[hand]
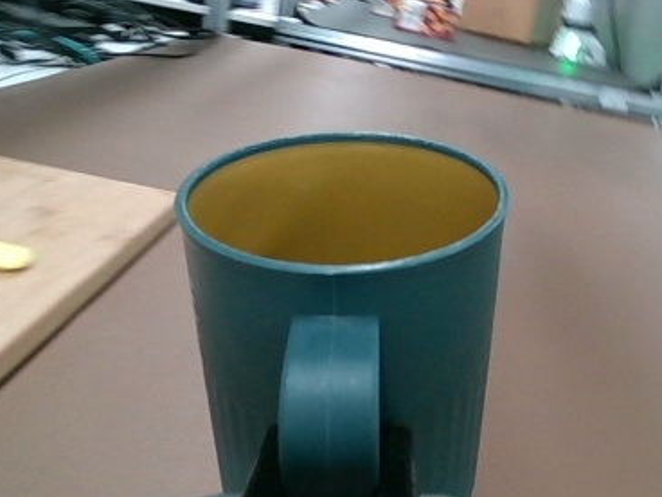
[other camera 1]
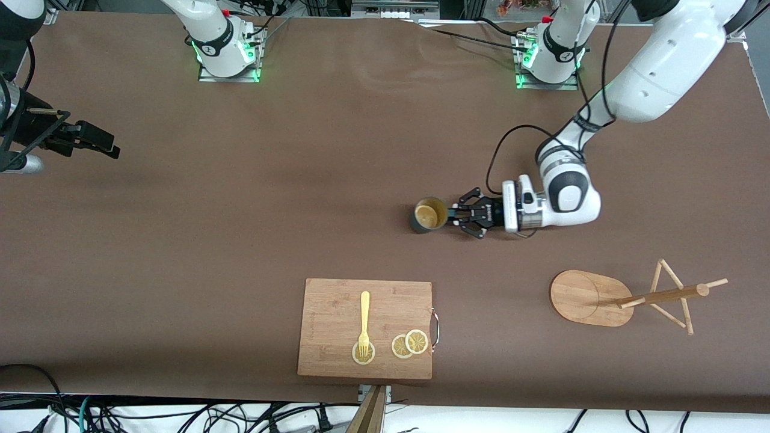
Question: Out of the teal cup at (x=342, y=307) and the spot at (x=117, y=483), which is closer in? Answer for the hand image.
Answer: the teal cup at (x=342, y=307)

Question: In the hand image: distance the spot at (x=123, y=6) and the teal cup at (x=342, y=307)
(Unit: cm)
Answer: around 133 cm

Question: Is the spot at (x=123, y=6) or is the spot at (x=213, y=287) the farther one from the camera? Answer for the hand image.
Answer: the spot at (x=123, y=6)

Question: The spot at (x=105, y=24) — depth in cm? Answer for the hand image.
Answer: around 120 cm

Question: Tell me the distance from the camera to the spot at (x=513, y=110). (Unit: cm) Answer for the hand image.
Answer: around 124 cm

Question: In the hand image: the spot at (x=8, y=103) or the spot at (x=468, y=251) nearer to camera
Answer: the spot at (x=468, y=251)

